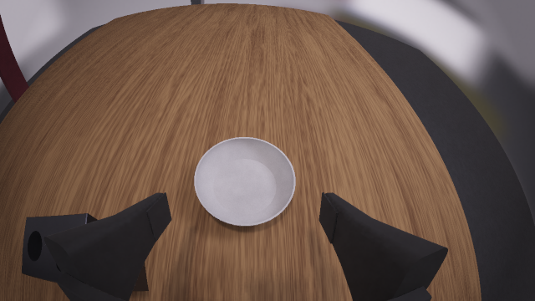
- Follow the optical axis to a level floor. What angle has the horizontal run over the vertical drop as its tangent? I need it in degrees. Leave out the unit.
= 38
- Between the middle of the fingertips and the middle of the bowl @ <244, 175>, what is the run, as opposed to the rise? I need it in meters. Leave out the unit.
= 0.045
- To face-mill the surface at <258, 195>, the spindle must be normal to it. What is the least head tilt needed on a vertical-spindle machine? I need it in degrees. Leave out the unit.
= 0
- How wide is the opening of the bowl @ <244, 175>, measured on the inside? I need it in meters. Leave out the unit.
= 0.082
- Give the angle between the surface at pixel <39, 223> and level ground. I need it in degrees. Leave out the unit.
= 0
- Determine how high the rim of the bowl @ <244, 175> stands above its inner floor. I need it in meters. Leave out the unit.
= 0.016
